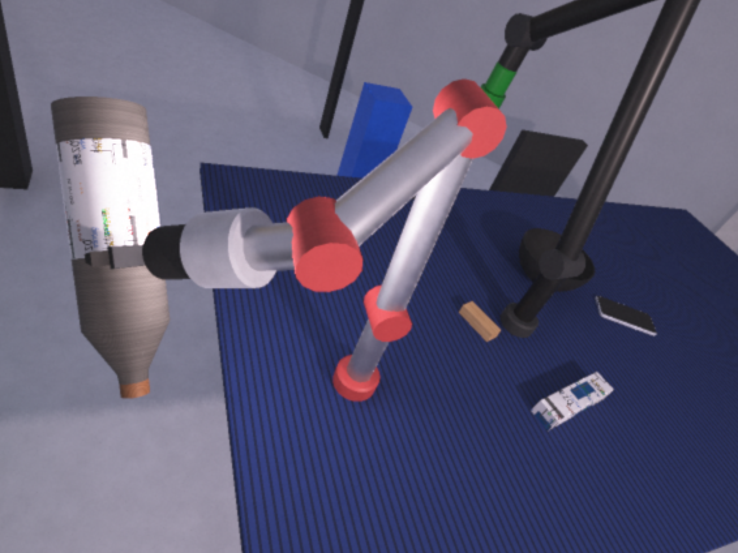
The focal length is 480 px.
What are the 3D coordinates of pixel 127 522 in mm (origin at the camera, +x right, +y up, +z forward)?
(-680, -692, 1359)

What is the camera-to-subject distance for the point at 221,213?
1.450 ft

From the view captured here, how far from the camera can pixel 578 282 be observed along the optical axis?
3.623ft

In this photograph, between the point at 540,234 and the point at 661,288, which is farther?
the point at 661,288

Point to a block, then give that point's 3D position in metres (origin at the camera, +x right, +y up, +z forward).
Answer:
(480, 321), at (0.230, -0.093, 0.989)

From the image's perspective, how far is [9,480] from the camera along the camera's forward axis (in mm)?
1350

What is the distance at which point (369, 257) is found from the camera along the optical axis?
1070 millimetres

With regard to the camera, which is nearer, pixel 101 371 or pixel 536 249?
pixel 536 249

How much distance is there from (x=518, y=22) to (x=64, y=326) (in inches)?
68.11

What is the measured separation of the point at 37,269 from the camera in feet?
6.16

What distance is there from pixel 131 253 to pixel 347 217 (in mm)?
218

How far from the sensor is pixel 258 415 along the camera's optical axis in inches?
28.40

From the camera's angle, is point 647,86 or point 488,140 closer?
point 488,140

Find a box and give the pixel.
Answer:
(571, 401)

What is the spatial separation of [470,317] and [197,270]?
0.68 metres

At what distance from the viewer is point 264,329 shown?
84.0 cm

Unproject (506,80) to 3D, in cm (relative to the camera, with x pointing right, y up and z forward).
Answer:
(28.7, 40.9, 100.4)

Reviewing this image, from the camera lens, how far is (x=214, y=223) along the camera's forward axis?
430 mm

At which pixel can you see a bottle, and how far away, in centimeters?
(106, 218), 48.3 centimeters

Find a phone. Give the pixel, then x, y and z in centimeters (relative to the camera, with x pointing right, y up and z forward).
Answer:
(625,314), at (64.1, -9.6, 119.3)

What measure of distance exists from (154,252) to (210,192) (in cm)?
64.1
